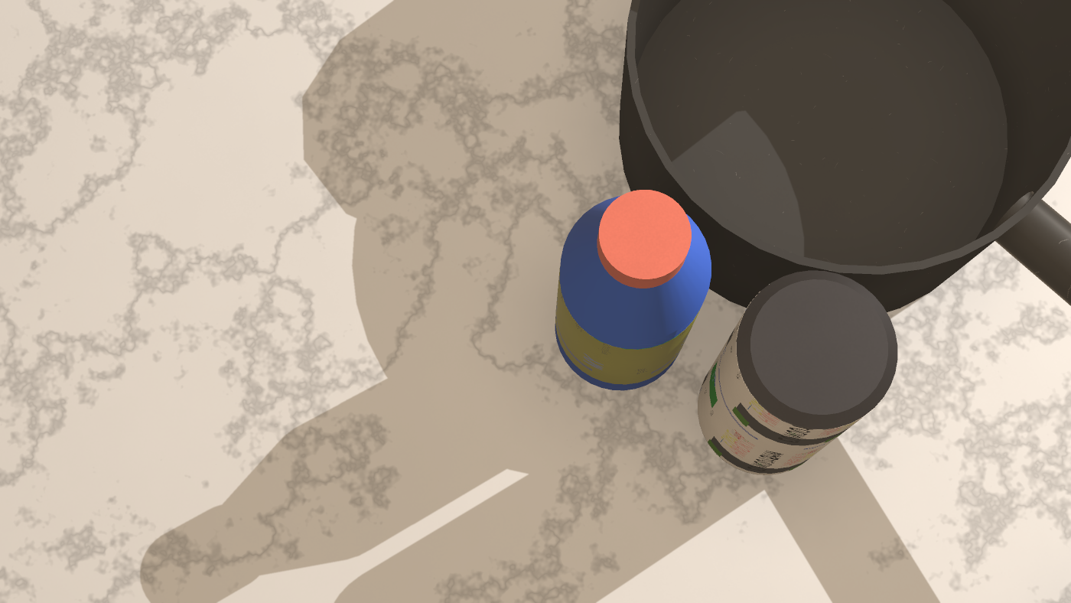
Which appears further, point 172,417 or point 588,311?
point 172,417

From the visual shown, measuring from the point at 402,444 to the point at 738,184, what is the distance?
0.572 ft

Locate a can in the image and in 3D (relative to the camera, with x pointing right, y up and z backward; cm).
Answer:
(797, 372), at (8.5, -2.3, -54.7)

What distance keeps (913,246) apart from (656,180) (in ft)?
0.419

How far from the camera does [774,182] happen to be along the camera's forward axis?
696 mm

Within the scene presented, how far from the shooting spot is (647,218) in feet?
1.790

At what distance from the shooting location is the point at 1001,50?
0.695 meters

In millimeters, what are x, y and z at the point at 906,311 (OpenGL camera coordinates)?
(152, -4, -689)

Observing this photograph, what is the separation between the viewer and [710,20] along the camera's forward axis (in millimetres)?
712

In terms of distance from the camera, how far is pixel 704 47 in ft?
2.327

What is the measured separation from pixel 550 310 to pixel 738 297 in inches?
3.01

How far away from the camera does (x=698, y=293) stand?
57.9 centimetres

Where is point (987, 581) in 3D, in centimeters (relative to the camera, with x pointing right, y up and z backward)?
(17.8, -11.0, -66.5)

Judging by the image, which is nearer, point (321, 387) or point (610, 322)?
point (610, 322)

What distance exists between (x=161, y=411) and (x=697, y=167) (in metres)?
0.240

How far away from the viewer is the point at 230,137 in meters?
0.703

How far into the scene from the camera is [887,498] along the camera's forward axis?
672 mm
